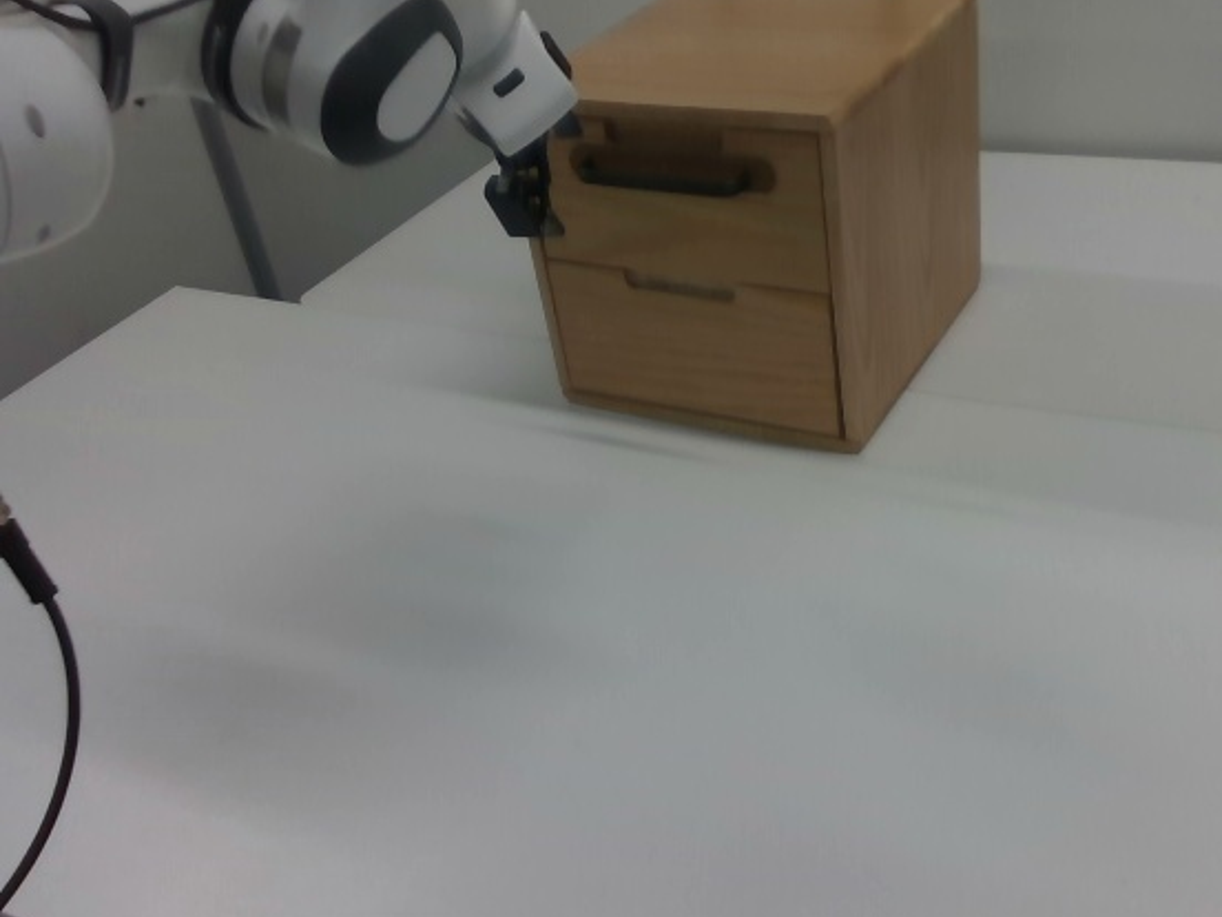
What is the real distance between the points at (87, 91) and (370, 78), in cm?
18.3
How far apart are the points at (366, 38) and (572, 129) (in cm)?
32.5
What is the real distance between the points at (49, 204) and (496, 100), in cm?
32.6
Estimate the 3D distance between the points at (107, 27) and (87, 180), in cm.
16.0
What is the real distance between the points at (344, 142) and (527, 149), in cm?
21.2
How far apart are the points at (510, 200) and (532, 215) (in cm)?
2.6
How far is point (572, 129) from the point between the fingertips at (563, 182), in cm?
4.5
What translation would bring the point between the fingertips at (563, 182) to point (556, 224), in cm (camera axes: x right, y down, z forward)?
-0.1, 4.0, -3.6
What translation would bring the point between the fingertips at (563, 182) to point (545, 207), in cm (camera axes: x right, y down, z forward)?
-0.7, 3.1, -6.3
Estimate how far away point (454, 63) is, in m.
0.83
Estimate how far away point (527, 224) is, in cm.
102.4
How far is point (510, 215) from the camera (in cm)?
100.7
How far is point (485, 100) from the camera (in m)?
0.89
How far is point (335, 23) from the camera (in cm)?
78.1
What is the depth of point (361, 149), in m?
0.82
